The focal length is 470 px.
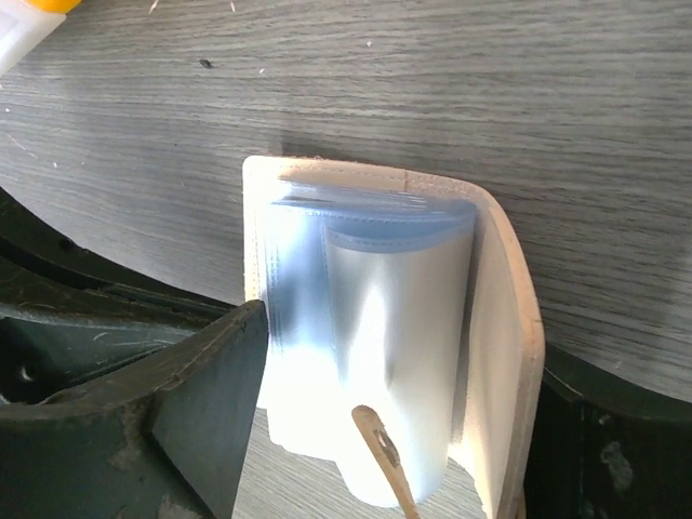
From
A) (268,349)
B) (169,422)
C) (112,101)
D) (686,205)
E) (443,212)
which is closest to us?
(169,422)

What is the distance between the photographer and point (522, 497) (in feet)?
0.31

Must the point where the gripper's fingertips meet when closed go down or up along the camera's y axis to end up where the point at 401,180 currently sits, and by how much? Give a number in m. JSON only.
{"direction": "up", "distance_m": 0.043}

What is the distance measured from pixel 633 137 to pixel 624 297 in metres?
0.04

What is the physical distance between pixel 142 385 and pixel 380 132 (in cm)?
10.3

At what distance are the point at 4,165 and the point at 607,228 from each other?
15.46 inches

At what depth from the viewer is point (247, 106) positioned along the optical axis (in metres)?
0.18

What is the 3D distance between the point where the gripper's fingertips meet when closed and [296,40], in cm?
9.5

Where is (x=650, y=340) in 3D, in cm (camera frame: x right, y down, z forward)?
(8.2, 2.2, 11.9)

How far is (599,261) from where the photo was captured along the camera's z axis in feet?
0.40

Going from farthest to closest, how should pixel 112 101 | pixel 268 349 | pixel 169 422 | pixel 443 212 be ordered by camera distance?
1. pixel 112 101
2. pixel 268 349
3. pixel 443 212
4. pixel 169 422

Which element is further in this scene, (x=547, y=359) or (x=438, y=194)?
(x=438, y=194)

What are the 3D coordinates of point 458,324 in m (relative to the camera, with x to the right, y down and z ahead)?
(0.033, 0.019, 0.133)

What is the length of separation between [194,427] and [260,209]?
7.1 cm

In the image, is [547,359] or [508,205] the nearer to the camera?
[547,359]

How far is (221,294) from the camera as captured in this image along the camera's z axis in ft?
0.77

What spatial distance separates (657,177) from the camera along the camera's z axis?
0.11 m

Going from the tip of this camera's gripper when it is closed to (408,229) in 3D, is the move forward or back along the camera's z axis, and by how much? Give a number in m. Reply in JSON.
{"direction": "back", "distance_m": 0.026}

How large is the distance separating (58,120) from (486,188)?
0.843 ft

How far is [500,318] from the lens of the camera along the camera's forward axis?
103mm

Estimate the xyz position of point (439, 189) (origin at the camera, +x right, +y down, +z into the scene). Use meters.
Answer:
(0.028, -0.021, 0.140)

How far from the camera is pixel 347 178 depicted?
0.511ft

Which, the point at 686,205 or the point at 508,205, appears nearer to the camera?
the point at 686,205

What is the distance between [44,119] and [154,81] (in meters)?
0.12

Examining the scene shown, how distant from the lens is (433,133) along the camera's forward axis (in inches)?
5.49

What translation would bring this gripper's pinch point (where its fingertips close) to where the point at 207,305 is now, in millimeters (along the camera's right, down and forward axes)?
(-59, 0, 29)

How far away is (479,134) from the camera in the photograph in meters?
0.13
